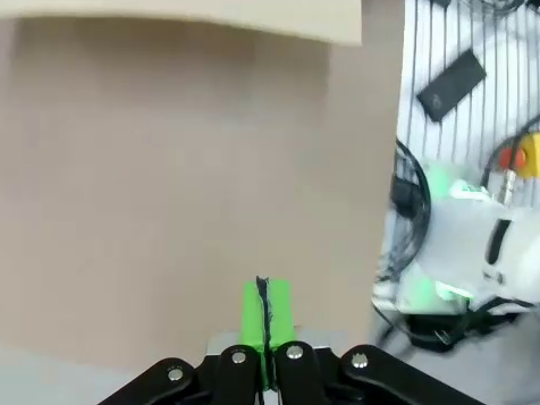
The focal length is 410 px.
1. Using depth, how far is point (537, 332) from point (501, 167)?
Close to 958 millimetres.
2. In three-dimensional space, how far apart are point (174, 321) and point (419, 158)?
Roughly 433 millimetres in a straight line.
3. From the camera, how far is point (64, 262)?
It's about 396 millimetres away.
